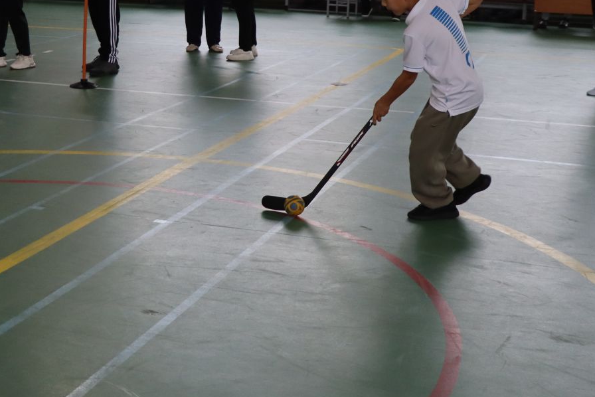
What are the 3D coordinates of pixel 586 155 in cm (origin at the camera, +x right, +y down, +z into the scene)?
(198, -31, 745)

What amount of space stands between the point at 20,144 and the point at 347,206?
98.8 inches

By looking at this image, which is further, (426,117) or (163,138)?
(163,138)

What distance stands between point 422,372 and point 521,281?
3.88 feet

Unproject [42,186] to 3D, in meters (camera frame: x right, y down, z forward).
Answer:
(-1.52, -0.06, 6.04)

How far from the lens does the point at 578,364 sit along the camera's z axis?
13.3 ft

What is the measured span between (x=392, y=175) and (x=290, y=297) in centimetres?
233

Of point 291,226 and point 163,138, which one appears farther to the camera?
point 163,138

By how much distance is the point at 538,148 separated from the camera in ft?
25.0

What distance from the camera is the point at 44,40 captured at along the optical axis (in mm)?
12384

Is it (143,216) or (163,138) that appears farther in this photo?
(163,138)

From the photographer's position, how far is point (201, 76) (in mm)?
10048

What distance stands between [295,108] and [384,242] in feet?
11.4

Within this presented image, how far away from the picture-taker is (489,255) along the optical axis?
17.3 feet

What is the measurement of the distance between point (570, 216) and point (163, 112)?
352cm

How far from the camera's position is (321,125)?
26.6 ft

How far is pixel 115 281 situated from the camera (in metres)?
4.62

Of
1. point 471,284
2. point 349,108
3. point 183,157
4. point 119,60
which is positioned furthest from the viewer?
point 119,60

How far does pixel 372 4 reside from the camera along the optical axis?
16578 mm

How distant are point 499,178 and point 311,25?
8.51 m

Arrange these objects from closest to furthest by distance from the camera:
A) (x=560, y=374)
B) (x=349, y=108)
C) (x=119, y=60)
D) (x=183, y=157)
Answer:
1. (x=560, y=374)
2. (x=183, y=157)
3. (x=349, y=108)
4. (x=119, y=60)

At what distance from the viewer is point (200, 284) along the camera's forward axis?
464cm

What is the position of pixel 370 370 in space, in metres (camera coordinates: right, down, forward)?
(0.26, 0.63, 3.91)
